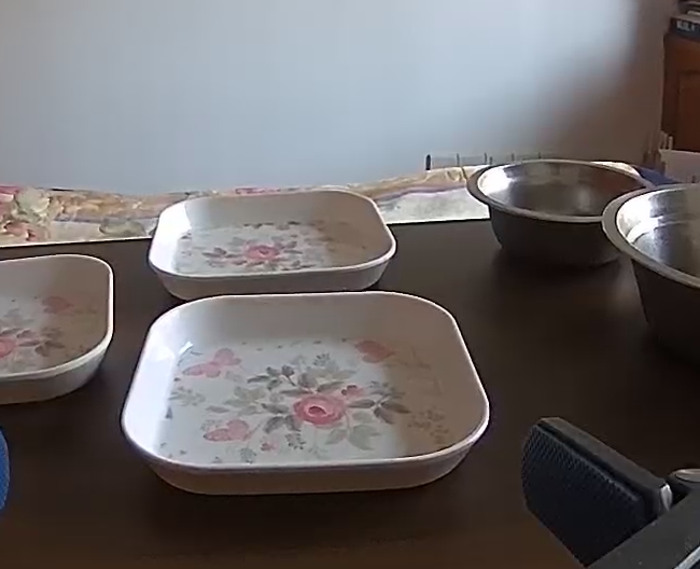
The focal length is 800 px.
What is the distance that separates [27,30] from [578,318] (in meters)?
1.974

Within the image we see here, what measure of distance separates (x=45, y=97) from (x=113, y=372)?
1.907 m

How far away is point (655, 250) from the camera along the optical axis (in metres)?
0.436

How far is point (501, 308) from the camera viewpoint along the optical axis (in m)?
0.454

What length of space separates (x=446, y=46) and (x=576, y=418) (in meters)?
1.967

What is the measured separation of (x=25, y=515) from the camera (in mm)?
282

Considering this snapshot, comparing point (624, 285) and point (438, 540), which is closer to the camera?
point (438, 540)

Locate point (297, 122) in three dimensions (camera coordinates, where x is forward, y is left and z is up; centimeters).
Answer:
(219.7, 14.2, 44.8)

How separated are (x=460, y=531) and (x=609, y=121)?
2243mm

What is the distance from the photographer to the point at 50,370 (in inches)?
13.66

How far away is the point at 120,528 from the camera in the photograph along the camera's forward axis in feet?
0.918

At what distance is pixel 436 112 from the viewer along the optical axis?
2.242 meters

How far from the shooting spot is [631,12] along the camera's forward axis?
2.202 meters

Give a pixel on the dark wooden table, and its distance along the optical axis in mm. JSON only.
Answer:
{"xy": [609, 411], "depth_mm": 353}

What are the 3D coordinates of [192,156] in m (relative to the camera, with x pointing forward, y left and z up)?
(2.190, 0.437, 0.354)

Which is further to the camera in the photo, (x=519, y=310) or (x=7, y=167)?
(x=7, y=167)

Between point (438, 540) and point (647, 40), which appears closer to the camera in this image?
point (438, 540)

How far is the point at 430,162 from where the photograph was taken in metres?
2.296
